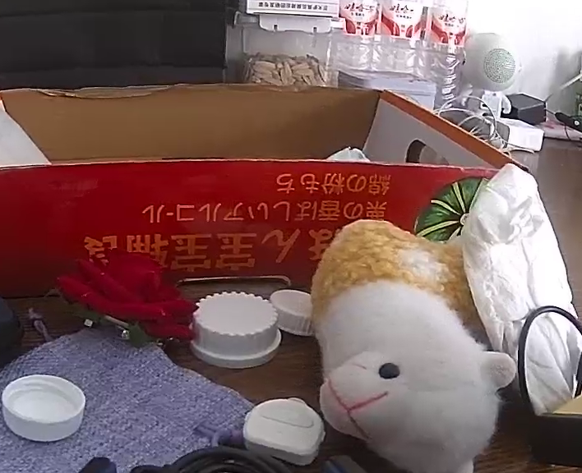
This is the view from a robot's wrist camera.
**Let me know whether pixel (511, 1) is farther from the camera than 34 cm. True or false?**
true

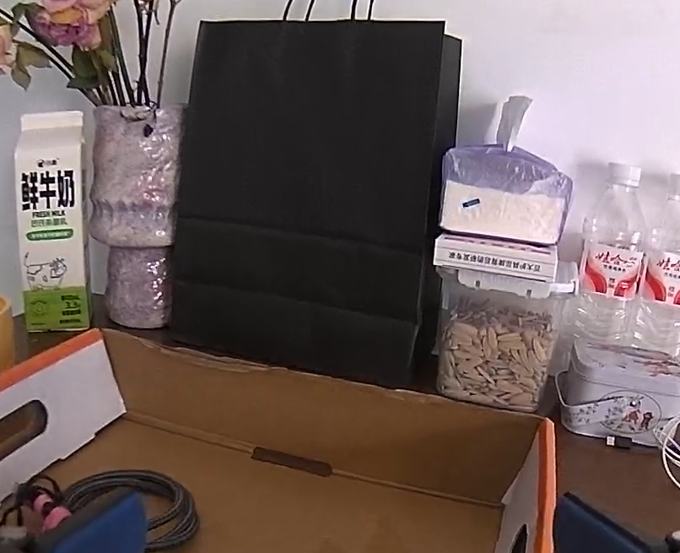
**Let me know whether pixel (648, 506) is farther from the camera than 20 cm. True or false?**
true

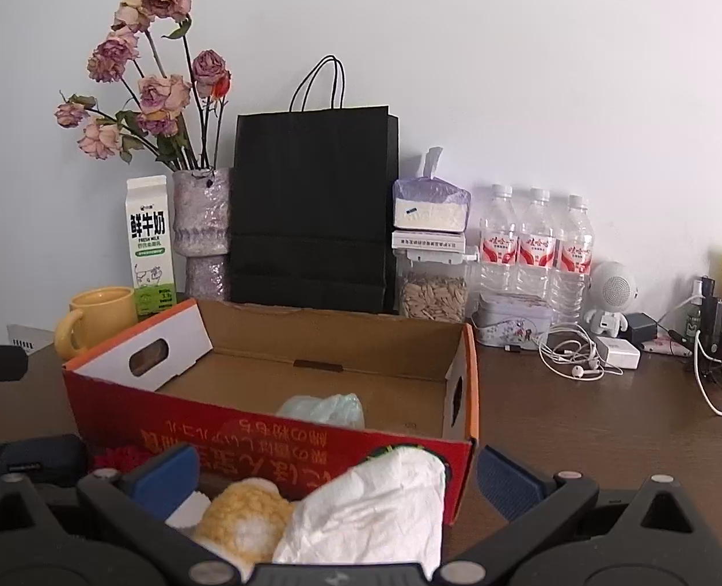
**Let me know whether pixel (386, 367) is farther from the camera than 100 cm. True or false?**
false

